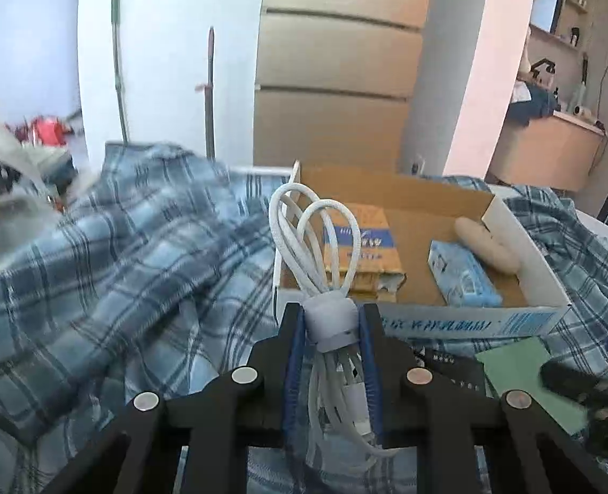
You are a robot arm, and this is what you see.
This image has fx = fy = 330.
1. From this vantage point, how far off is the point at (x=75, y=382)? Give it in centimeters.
Looks like 14.3 centimeters.
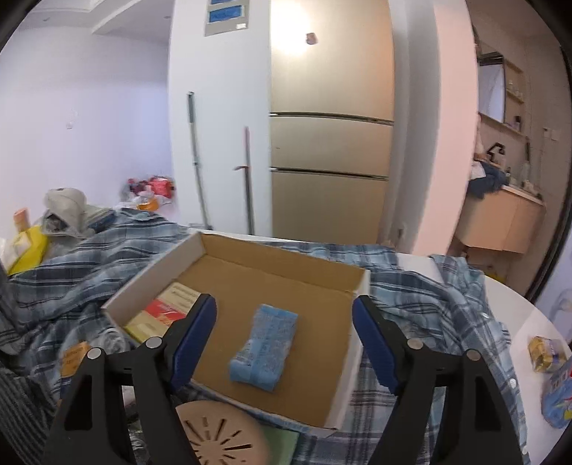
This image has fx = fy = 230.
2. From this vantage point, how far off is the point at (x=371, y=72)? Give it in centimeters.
Looks like 69.4 centimeters.
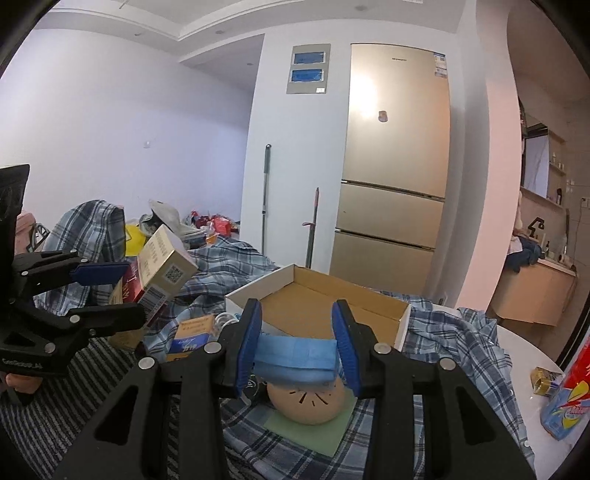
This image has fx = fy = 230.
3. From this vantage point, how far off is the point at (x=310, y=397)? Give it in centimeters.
Looks like 17.8 centimeters.
